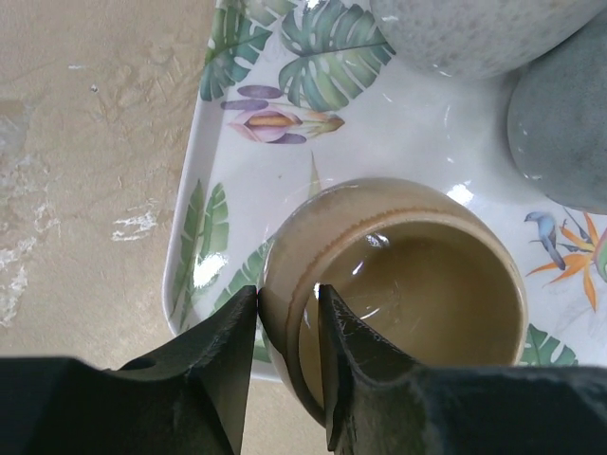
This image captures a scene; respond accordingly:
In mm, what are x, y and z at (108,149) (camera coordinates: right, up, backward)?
(-103, 42, -189)

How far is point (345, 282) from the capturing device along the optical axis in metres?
0.198

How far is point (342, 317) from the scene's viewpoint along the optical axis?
10.5cm

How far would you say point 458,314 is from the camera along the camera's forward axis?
0.163 meters

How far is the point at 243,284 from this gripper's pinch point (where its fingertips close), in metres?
0.062

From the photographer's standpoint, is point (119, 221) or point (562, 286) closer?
point (119, 221)

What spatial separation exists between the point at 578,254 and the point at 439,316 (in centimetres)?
12.3

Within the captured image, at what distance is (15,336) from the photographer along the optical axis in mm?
194

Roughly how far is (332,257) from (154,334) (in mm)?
139

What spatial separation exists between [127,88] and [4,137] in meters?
0.065

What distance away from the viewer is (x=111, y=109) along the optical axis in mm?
187

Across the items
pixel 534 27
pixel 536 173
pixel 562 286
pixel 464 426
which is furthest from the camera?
pixel 562 286

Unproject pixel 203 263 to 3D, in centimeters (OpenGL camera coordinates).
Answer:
(-5.7, -1.8, -19.9)

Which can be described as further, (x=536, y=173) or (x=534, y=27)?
(x=536, y=173)

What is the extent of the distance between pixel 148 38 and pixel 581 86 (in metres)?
0.199

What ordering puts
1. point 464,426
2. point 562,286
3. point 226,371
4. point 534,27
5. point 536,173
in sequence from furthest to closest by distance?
point 562,286, point 536,173, point 534,27, point 226,371, point 464,426

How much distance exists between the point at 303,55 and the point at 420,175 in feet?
0.297

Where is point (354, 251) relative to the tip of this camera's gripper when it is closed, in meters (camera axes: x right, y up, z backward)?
(0.032, 0.014, -0.045)

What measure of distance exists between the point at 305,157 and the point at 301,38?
61 millimetres

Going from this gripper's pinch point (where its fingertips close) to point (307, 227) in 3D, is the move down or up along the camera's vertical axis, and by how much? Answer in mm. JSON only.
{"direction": "up", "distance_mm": 26}

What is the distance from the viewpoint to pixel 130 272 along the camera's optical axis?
19.8 cm

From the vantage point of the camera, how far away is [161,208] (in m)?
0.196

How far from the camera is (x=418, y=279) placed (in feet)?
0.598

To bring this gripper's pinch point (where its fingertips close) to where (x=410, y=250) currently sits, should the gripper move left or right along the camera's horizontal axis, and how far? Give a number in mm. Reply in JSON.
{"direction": "right", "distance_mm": 58}

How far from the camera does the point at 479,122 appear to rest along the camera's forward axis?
0.206 meters

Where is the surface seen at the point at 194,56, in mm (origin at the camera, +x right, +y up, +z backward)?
(-59, 90, -189)

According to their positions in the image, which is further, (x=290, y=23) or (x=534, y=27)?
(x=290, y=23)
